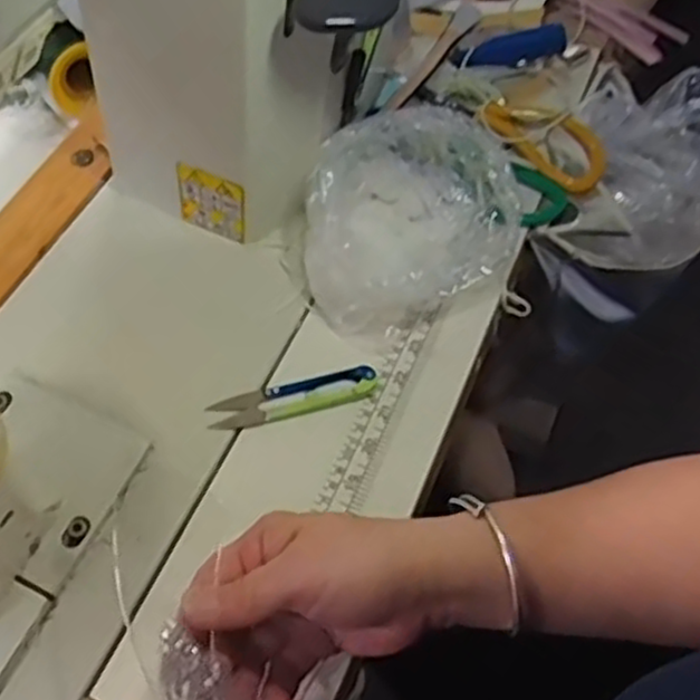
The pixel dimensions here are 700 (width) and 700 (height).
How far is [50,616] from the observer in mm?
442

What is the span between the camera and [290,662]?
1.313 feet

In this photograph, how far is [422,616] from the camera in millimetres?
384

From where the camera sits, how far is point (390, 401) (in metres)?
0.515

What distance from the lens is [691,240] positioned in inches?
26.00

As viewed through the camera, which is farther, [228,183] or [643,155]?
[643,155]

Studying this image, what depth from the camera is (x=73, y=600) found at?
0.450m

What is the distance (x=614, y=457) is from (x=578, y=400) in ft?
0.559

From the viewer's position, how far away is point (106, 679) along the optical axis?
43.2cm

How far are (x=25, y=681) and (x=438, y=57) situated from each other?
51.1cm

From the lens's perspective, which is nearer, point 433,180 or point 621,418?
point 433,180

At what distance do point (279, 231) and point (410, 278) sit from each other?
0.117m

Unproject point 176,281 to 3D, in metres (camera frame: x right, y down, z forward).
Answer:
(-0.119, -0.047, 0.570)

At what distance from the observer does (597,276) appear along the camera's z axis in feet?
2.041

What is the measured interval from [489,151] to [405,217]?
0.236ft

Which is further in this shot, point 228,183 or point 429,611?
point 228,183

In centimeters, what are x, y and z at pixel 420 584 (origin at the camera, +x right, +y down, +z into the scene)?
(3.0, 10.1, 37.3)

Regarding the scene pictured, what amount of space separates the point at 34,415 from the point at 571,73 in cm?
49.9

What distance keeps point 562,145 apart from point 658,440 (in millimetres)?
1359

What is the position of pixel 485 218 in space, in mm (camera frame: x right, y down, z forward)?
(89, -88, 554)

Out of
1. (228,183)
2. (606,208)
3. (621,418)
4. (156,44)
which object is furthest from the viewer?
(621,418)

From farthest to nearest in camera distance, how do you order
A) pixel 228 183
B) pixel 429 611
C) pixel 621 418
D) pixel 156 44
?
pixel 621 418 > pixel 228 183 > pixel 156 44 > pixel 429 611

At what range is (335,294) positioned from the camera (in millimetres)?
529
